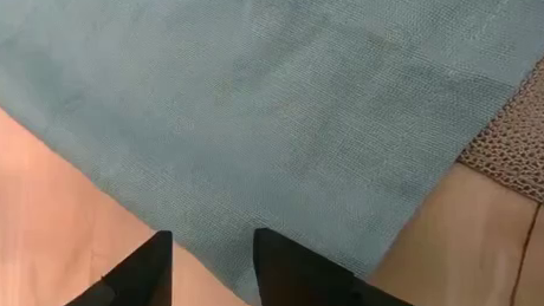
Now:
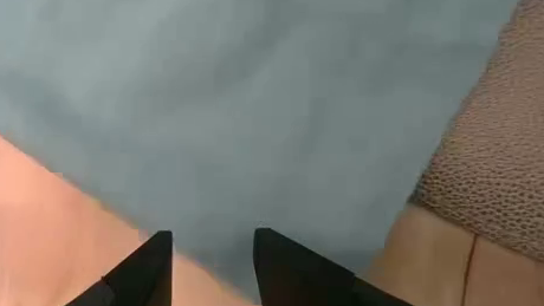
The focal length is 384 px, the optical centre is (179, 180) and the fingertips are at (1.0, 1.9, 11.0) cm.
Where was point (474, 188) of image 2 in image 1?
[543, 153]
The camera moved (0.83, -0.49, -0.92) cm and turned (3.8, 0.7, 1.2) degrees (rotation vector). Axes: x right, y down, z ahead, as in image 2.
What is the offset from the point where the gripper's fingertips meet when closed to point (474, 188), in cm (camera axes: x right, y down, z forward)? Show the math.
Match in image 1: (543, 153)
Lens distortion: small
Corrected for the turn = (543, 153) rotated by (-3.8, -0.7, -1.2) degrees = (533, 171)
Shift in x = 533 - 474 = 59 px
Pixels from centre = 533 - 179 = 354 px
Depth = (focal length * move right - pixels from centre * move ahead) / shift = (384 * 0.83 - 354 * (-0.92)) / 59 = (318.72 - (-325.68)) / 59 = 644.4 / 59 = 10.9 cm
Right of the camera = (x - centre x) * depth / focal length = (474 - 179) * 10.9 / 384 = 8.4 cm
Down from the camera = (y - centre y) * depth / focal length = (188 - 180) * 10.9 / 384 = 0.2 cm
From the fingertips = (right, down, depth) - fingertips = (8.4, 0.2, 10.9) - (1.0, 1.9, 11.0) = (7.4, -1.7, -0.1) cm
Between the fingers? no
